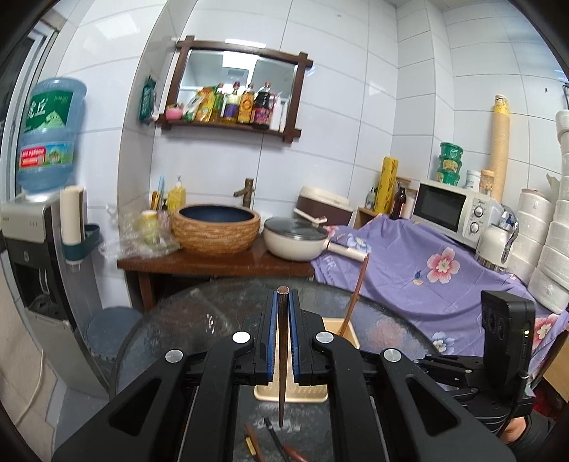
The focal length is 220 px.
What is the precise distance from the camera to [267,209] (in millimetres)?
1240

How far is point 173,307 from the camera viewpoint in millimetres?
506

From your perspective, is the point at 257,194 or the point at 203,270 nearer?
the point at 203,270

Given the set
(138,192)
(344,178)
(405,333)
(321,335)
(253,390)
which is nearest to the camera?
(321,335)

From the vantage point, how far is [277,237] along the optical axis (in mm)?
858

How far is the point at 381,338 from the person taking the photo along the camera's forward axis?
503 mm

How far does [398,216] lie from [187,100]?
1319mm

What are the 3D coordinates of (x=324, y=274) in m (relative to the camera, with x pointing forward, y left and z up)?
(0.895, -0.170, -0.150)

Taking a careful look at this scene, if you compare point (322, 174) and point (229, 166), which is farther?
point (322, 174)

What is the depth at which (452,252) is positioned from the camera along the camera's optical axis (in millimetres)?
733

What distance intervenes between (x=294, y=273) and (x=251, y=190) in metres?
0.50

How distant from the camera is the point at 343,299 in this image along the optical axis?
2.244ft

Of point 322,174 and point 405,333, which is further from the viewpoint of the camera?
point 322,174

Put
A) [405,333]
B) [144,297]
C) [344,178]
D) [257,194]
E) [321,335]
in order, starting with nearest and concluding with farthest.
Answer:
[321,335]
[405,333]
[144,297]
[257,194]
[344,178]

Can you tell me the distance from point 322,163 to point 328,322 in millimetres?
1090

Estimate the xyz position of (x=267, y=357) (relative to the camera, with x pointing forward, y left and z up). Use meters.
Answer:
(0.072, 0.006, -0.044)

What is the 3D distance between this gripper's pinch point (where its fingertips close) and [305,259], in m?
0.78

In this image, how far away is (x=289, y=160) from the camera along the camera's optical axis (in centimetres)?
117.4

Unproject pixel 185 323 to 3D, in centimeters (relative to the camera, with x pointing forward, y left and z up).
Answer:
(46.2, 23.9, -20.5)

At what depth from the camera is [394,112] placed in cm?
123.2

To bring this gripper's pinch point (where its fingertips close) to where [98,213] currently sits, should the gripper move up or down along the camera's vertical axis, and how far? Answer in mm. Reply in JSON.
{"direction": "up", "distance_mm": 135}

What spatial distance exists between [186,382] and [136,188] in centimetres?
101.7

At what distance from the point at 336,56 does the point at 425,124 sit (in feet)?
2.30

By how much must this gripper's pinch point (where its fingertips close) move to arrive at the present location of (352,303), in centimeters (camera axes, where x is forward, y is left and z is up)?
(19.6, -11.0, -6.8)

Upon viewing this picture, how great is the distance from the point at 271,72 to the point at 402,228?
43.98 inches

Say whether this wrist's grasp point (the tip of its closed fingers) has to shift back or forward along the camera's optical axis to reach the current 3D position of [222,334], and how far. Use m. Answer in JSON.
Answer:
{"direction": "forward", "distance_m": 0.328}

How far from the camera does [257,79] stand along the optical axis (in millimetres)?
961
